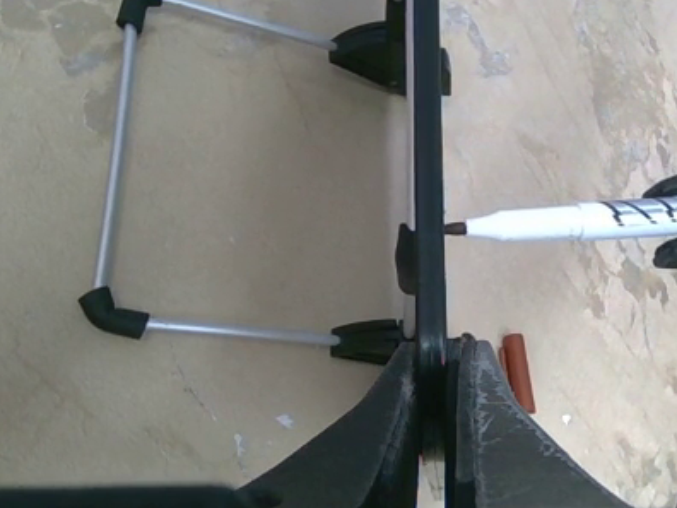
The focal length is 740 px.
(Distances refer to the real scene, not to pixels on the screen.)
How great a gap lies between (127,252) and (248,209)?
0.06 meters

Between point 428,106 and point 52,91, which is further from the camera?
point 52,91

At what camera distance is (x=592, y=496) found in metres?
0.07

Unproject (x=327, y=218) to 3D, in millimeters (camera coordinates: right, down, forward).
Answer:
(-4, -17, 363)

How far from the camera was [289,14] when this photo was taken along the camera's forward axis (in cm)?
39.7

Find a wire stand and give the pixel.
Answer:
(113, 166)

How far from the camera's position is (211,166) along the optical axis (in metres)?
0.34

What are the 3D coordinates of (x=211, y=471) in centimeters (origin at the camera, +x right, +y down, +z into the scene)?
(-4.7, 8.3, 29.9)

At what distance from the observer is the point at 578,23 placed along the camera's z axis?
1.746ft

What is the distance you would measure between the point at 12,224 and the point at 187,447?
0.341 feet

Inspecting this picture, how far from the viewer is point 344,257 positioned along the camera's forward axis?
361mm

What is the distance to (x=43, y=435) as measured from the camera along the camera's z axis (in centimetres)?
27.8

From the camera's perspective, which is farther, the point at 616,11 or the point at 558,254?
the point at 616,11

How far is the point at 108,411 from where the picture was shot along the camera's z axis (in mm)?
290

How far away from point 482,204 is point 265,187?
132 millimetres

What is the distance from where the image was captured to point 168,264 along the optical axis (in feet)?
1.05

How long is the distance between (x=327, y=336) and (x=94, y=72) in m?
0.15
